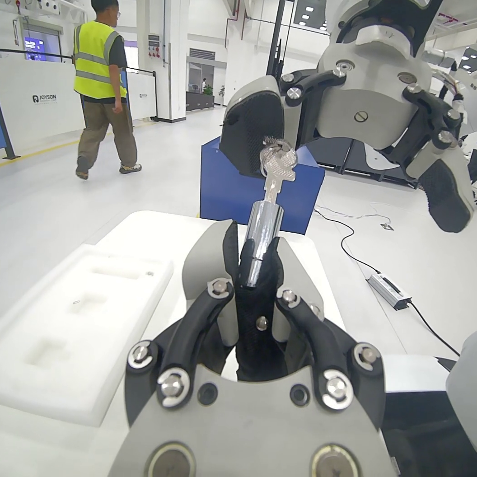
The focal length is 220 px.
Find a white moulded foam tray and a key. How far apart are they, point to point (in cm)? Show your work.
White moulded foam tray: at (54, 358), depth ≈ 27.2 cm
Key: at (279, 158), depth ≈ 14.1 cm
Difference in the image plane ≈ 35.8 cm
Depth difference = 27.2 - 14.1 = 13.1 cm
Distance = √(difference in the image plane² + depth difference²) = √(35.8² + 13.1²) = 38.1 cm
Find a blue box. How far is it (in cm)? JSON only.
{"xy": [229, 194], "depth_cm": 74.9}
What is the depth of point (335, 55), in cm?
13.5
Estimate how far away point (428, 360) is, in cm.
69.5
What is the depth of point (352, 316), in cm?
124.4
